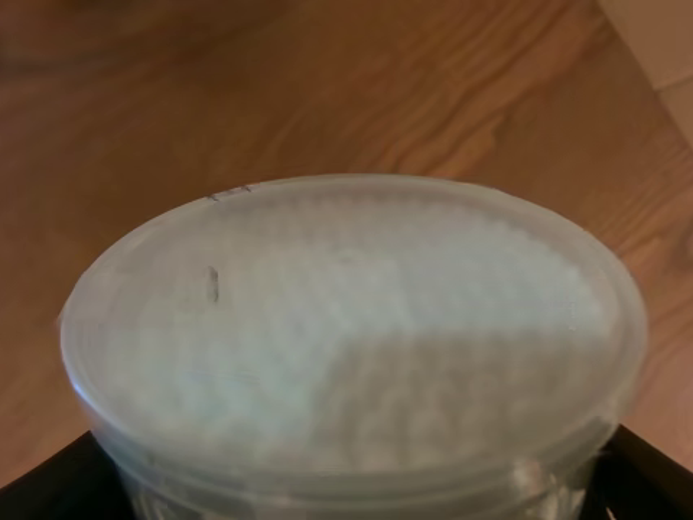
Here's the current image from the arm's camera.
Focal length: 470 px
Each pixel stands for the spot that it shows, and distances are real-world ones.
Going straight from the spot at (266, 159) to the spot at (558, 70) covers 28.5 centimetres.
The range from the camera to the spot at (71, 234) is 33.0 centimetres.
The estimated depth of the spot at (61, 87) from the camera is 33.1 centimetres.
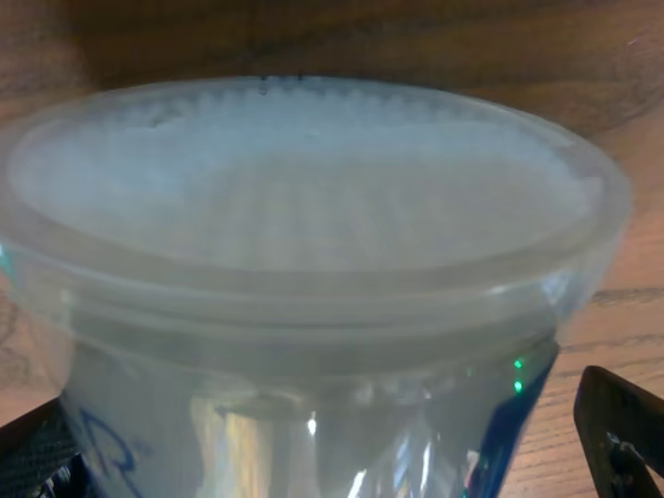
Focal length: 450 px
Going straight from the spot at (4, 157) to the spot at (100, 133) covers 2.4 centimetres.
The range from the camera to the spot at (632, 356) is 14.2 centimetres.
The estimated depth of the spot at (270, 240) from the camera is 11.3 centimetres.
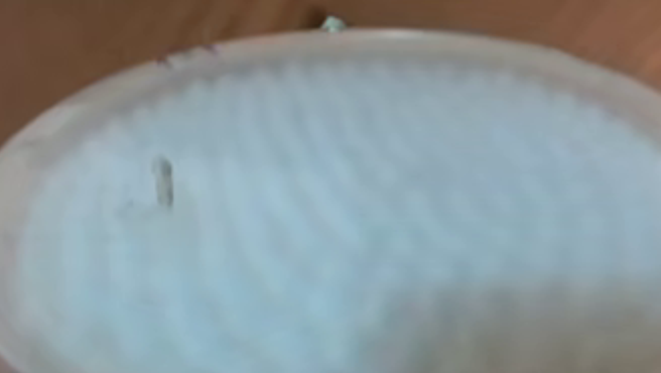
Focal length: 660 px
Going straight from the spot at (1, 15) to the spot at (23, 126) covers 6.2 centimetres.
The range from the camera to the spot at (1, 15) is 35.6 centimetres.
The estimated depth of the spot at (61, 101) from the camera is 36.1 centimetres.
